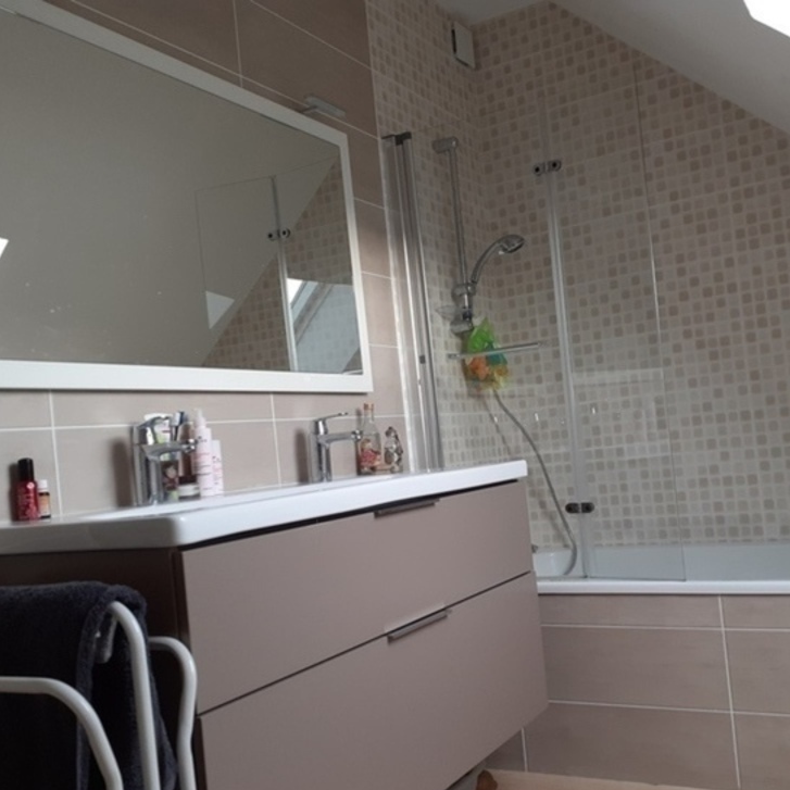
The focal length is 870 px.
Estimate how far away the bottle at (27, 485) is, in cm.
148.0
